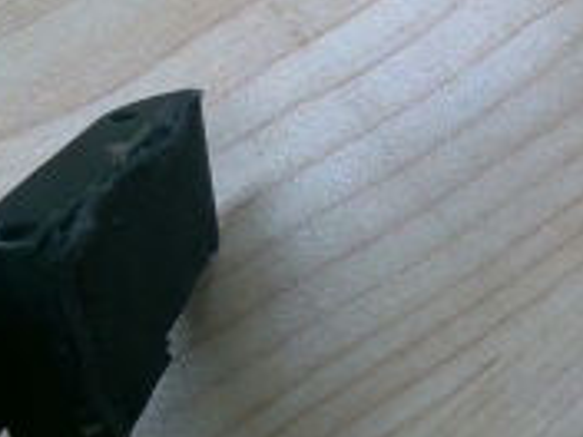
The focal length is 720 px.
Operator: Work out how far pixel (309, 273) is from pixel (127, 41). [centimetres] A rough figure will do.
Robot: Approx. 5 centimetres.
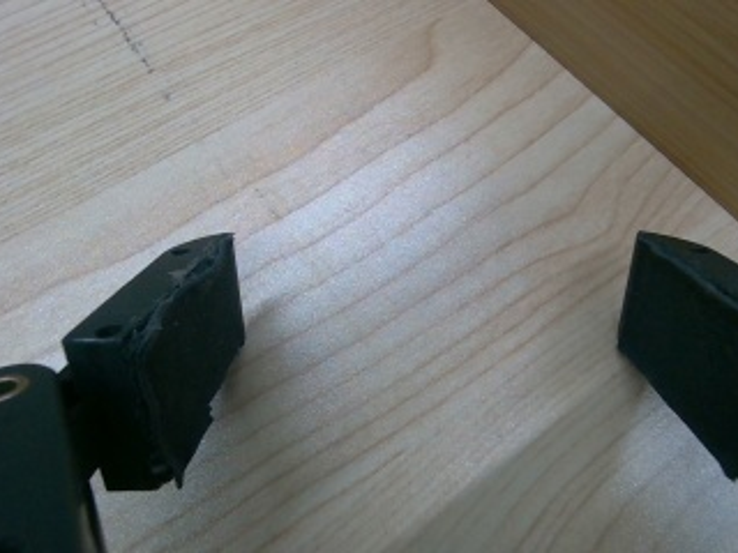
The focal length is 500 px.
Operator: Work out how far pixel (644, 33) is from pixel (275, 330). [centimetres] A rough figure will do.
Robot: Approx. 10 centimetres.
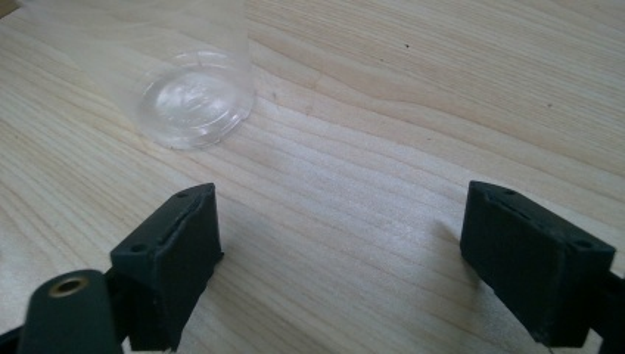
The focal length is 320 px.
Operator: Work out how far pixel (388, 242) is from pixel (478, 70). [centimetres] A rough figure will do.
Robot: Approx. 9 centimetres.
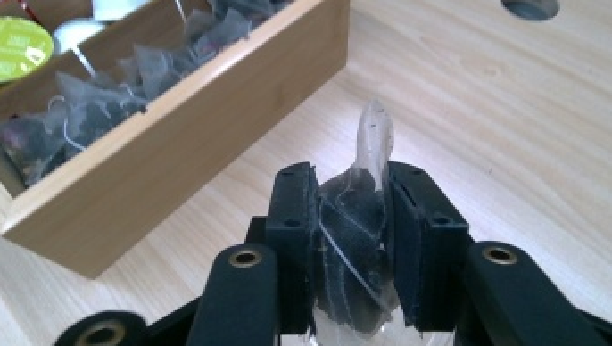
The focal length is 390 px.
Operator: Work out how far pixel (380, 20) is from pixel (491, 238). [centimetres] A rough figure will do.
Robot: Approx. 20 centimetres.
